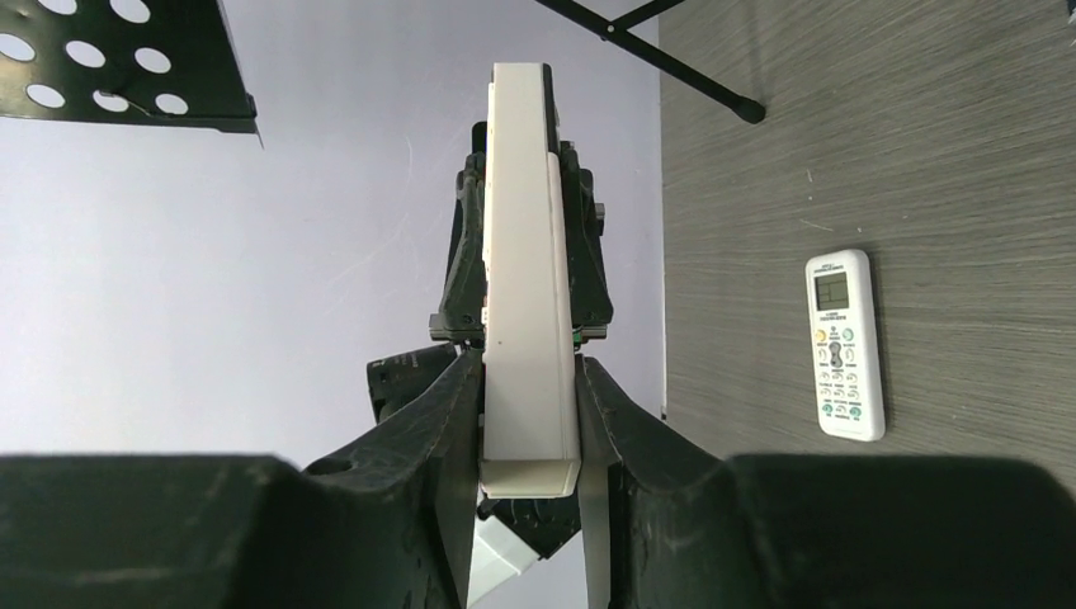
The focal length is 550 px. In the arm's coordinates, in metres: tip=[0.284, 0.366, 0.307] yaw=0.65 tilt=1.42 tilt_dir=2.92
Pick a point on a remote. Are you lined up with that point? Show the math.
Remote: at (839, 272)
Going straight down, the gripper lands: right of the image
Gap right in the image ≈ -0.179 m
Gap up in the image ≈ 0.036 m
Image right, in the arm's axes = (cos(yaw), sin(yaw)) = (cos(0.65), sin(0.65)) = (0.796, 0.605)
Image up, in the arm's axes = (-sin(yaw), cos(yaw)) = (-0.605, 0.796)
Move = gap right × image right + gap up × image up = -0.179 × (0.796, 0.605) + 0.036 × (-0.605, 0.796) = (-0.164, -0.080) m
New position = tip + move = (0.284, 0.366) + (-0.164, -0.080) = (0.120, 0.286) m
Length of the move = √((-0.164)² + (-0.080)²) = 0.182 m
Lined up (within 0.02 m)? 0.182 ≥ 0.02, so no
